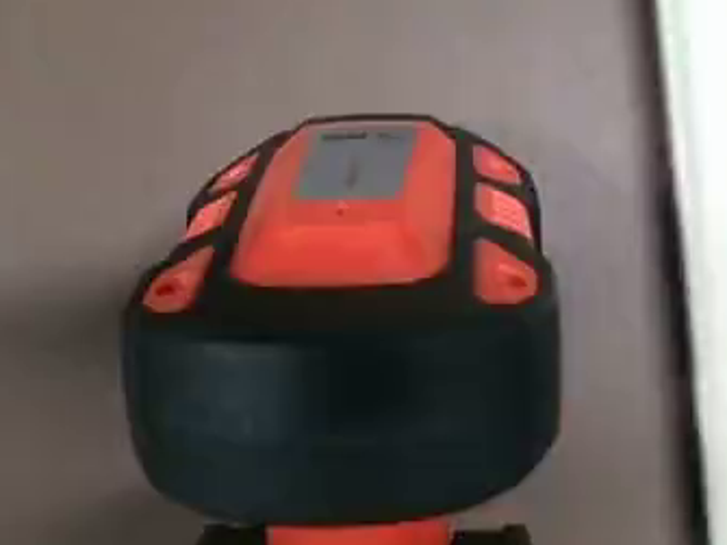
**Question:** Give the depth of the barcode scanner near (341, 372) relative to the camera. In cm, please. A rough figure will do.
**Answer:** Approximately 9cm

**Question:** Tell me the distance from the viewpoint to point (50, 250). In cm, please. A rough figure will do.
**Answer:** Approximately 24cm

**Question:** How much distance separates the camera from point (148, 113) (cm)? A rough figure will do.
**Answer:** Approximately 23cm

